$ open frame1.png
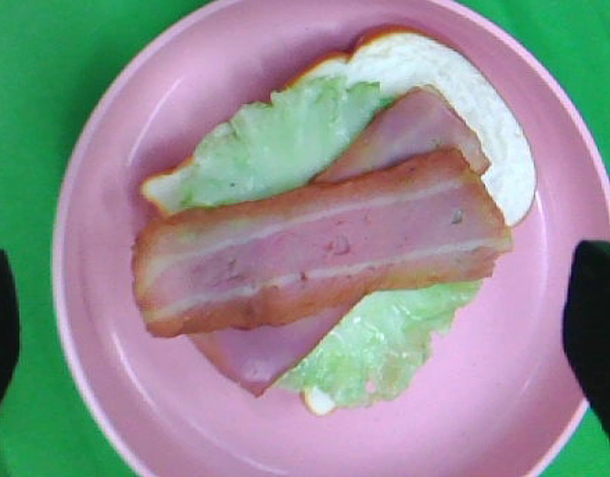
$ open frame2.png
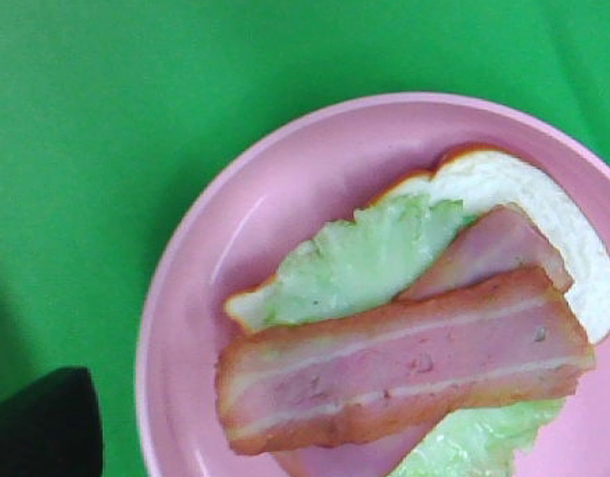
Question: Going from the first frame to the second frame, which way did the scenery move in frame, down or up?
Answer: down

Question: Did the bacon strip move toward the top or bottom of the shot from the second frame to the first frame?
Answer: top

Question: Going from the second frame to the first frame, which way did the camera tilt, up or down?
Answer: down

